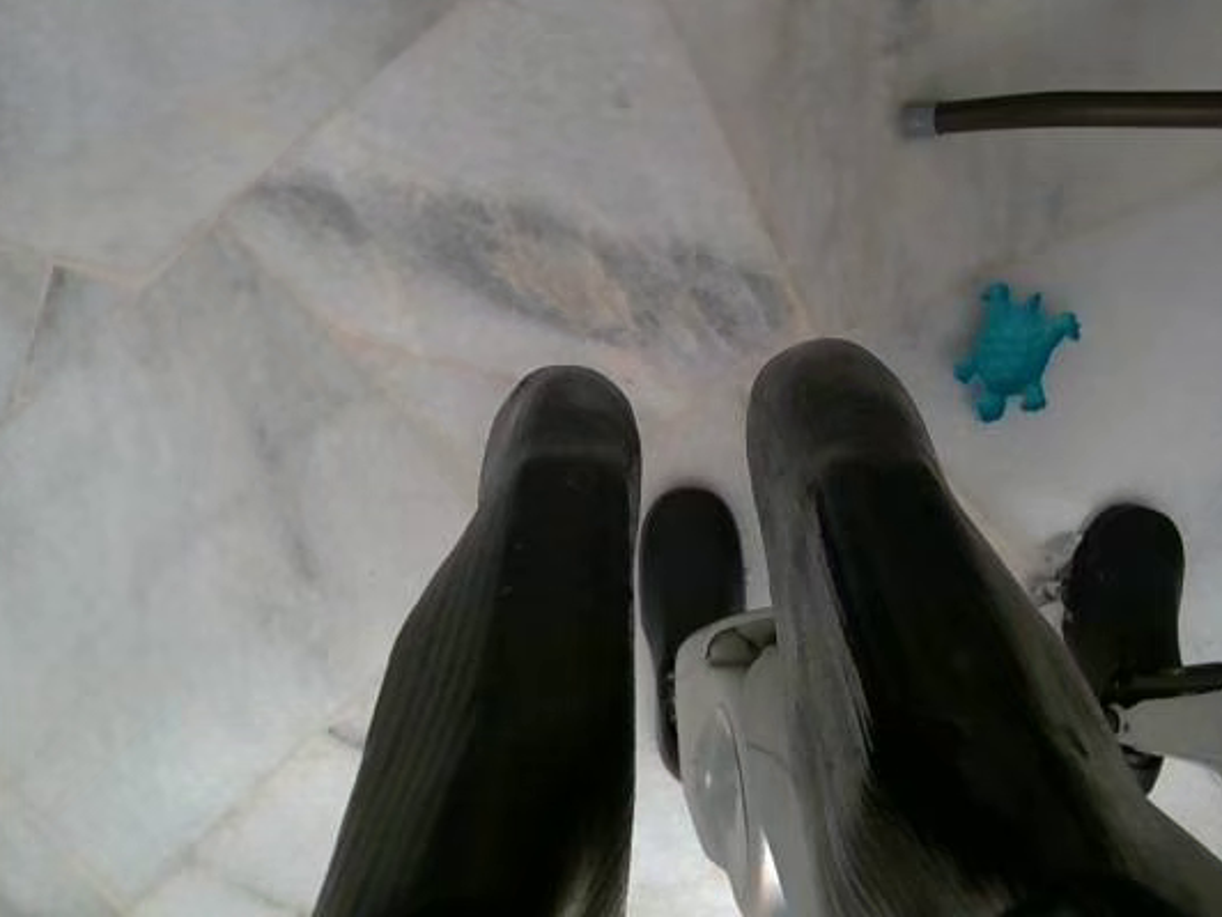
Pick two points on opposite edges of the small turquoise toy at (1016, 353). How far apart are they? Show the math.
True size ~ 9.2 cm
Edges: (993, 420), (1037, 294)
Size in pixels = sqrt((1037 - 993)**2 + (420 - 294)**2) = 133 px
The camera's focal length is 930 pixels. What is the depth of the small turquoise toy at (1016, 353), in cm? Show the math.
Depth = focal length * true size / size in pixels = 930 * 9.2 / 133 = 64.3 cm
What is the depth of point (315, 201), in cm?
66.6
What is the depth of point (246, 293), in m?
0.67
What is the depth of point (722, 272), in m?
0.66
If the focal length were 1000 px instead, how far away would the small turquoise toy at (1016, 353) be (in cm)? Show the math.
Depth = focal length * true size / size in pixels = 1000 * 9.2 / 133 = 69.2 cm
